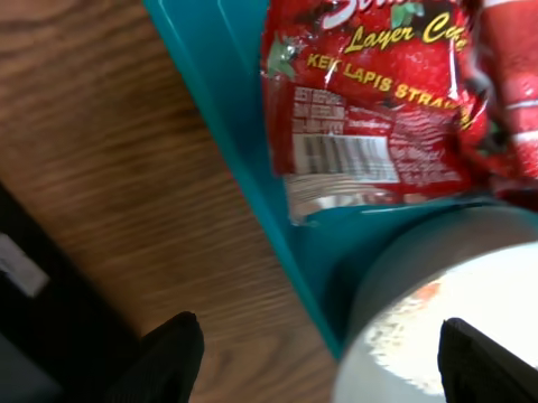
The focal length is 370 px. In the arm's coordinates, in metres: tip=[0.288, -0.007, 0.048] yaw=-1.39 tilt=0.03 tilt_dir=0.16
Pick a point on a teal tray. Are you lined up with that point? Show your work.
Teal tray: at (328, 250)
Going straight down, the gripper lands at: (319, 235)
Offset right in the image ~ 0.004 m
Offset up in the image ~ -0.008 m
Image right, in the arm's axes = (cos(yaw), sin(yaw)) = (cos(-1.39), sin(-1.39)) = (0.180, -0.984)
Image up, in the arm's axes = (-sin(yaw), cos(yaw)) = (0.984, 0.180)
Move = offset right * image right + offset up * image up = 0.004 * (0.180, -0.984) + (-0.008) * (0.984, 0.180) = (-0.007, -0.005) m
Target = tip + move = (0.288, -0.007) + (-0.007, -0.005) = (0.281, -0.012) m
Distance to move = sqrt((-0.007)**2 + (-0.005)**2) = 0.009 m
Lined up (within 0.02 m)? 0.009 < 0.02, so yes
